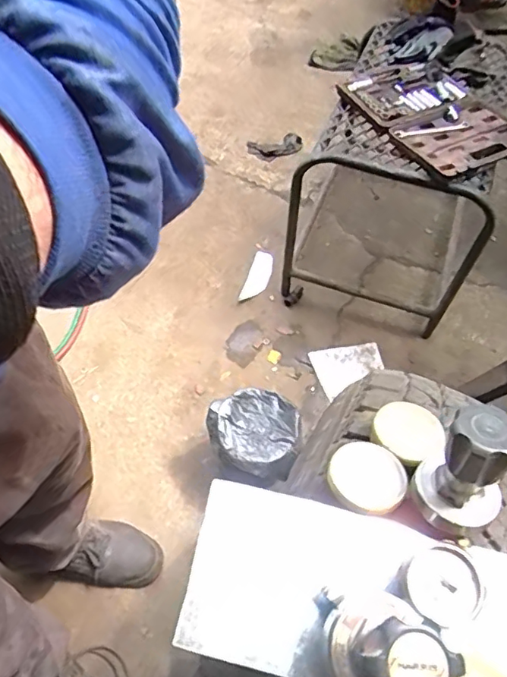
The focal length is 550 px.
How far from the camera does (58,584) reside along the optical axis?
115.5cm

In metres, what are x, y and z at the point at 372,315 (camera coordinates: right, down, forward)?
(0.356, -0.070, 1.636)

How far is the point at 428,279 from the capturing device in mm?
1691

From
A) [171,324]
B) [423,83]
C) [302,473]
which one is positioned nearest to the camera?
[302,473]

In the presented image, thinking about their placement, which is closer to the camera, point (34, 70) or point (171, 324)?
point (34, 70)

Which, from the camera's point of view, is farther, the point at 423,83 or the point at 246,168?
the point at 246,168

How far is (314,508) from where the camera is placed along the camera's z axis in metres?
0.48

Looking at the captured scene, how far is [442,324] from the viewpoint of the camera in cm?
160.3

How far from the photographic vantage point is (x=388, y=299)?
5.062 ft

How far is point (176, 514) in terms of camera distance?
1.25m

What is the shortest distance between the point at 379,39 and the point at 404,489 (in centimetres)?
139.8

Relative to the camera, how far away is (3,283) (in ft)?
0.38

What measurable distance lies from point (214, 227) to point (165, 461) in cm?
82.5

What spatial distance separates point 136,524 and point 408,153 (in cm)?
102.5

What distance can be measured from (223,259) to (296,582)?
136.2 centimetres

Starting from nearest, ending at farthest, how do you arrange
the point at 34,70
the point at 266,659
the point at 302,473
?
the point at 34,70 < the point at 266,659 < the point at 302,473

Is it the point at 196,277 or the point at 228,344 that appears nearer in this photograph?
the point at 228,344

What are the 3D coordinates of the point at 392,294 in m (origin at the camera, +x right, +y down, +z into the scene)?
(0.397, -0.127, 1.557)

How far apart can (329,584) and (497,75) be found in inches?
58.39

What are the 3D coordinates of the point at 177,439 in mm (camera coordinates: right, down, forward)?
(-189, 251, 1364)

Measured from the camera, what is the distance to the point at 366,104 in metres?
1.28

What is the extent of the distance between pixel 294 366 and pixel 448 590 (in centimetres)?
106.6

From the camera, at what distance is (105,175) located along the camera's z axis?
0.551 feet
